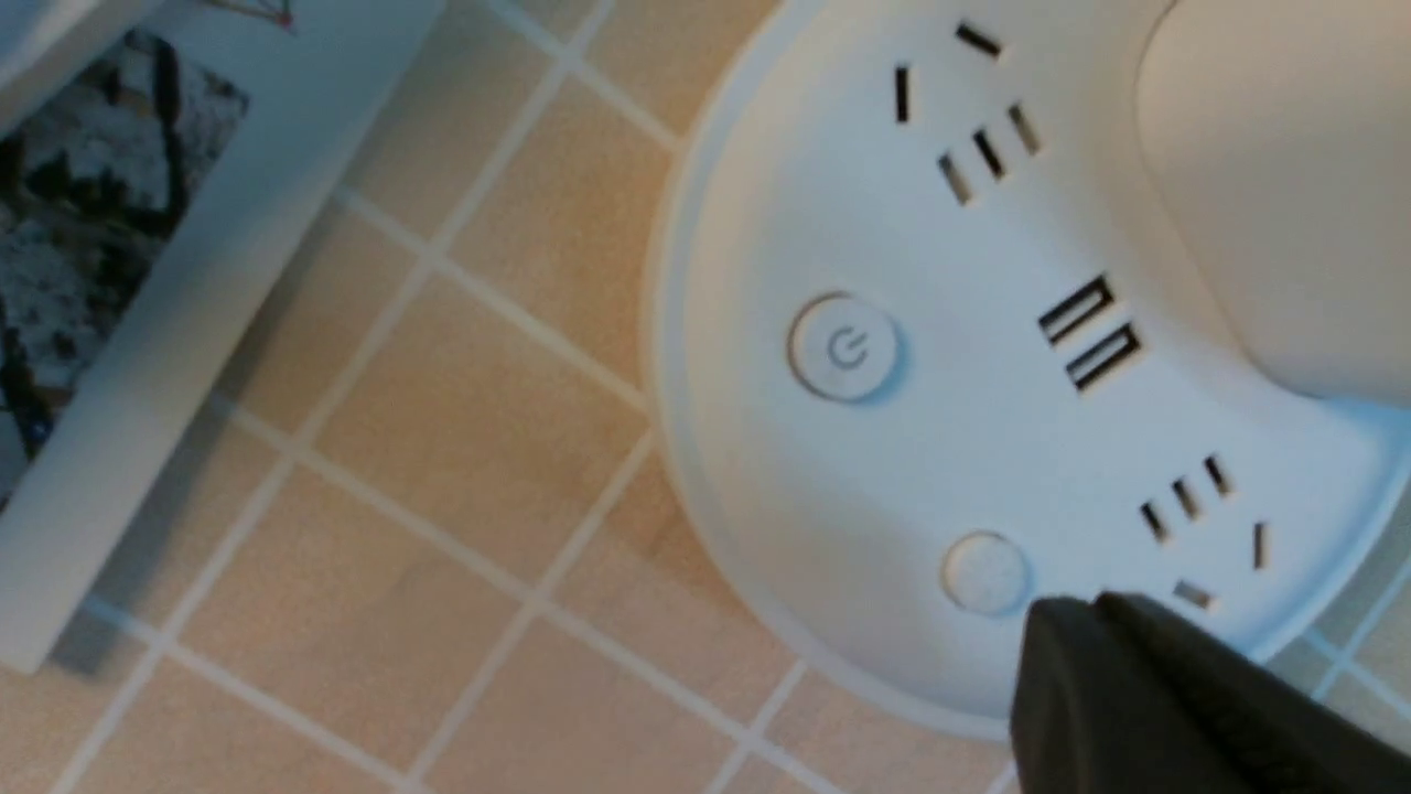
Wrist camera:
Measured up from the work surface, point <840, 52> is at 2.8 cm.
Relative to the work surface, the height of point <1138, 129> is 3.2 cm.
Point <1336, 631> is 0.0 cm above the work surface.
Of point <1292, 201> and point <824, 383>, point <1292, 201> is higher.
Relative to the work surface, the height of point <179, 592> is 0.0 cm.
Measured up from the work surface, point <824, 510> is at 3.0 cm.
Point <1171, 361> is 3.0 cm above the work surface.
